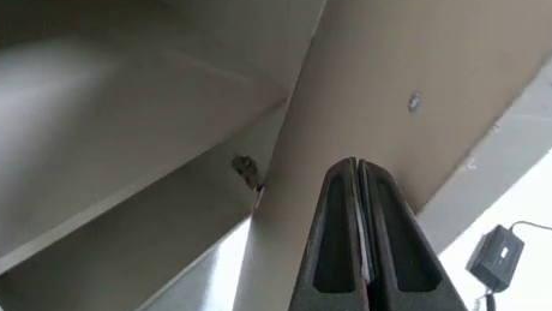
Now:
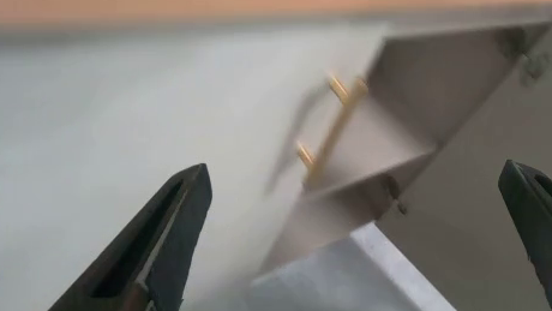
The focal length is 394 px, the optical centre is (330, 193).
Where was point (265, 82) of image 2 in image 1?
out of view
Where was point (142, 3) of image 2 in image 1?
out of view
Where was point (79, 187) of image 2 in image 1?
out of view
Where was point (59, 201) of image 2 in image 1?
out of view
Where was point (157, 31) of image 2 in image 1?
out of view
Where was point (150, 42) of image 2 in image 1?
out of view
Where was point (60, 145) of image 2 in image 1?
out of view
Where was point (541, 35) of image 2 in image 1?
out of view
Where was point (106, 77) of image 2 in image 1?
out of view
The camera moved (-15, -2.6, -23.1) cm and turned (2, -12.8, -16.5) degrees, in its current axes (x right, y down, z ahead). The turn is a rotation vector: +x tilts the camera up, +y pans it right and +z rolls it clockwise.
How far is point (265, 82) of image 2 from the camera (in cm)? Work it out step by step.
Same point in image 1: out of view, so can't triangulate
Depth by eye ≈ 25.5 cm
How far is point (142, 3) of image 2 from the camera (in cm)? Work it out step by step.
Same point in image 1: out of view, so can't triangulate
Depth by eye ≈ 14.4 cm
